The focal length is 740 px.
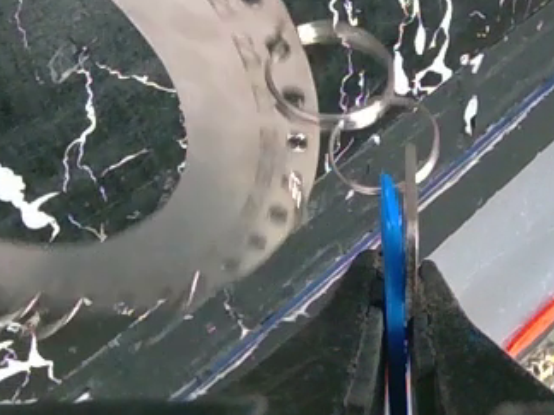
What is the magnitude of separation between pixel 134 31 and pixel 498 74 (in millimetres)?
229

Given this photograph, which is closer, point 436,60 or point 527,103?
point 436,60

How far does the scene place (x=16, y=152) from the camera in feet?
0.766

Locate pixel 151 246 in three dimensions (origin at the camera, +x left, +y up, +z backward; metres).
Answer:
(0.045, -0.014, -0.290)

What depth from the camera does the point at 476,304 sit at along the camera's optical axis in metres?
0.545

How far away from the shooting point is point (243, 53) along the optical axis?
0.268 metres

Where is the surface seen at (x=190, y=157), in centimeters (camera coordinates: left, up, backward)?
(3.0, 1.8, -27.9)

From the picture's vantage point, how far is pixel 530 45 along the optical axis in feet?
1.307

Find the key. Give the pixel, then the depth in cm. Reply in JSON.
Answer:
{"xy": [392, 260], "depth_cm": 10.9}

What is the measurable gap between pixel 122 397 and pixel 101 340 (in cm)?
4.1

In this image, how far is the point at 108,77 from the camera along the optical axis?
23.9 cm

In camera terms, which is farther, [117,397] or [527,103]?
[527,103]

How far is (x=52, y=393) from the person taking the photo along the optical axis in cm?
29.9

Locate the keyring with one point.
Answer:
(388,74)

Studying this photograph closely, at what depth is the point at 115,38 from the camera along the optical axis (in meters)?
0.232

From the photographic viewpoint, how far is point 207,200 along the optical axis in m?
0.296

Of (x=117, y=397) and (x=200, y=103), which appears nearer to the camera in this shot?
(x=200, y=103)

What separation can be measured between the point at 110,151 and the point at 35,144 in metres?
0.025

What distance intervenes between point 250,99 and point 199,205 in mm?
46
